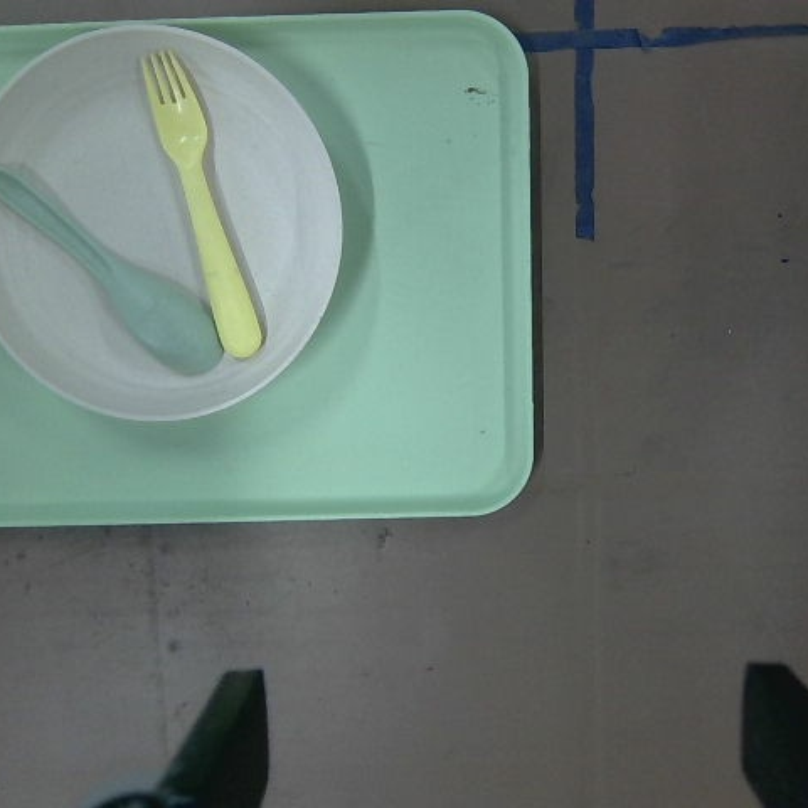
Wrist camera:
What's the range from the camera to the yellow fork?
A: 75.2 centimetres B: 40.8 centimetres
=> B
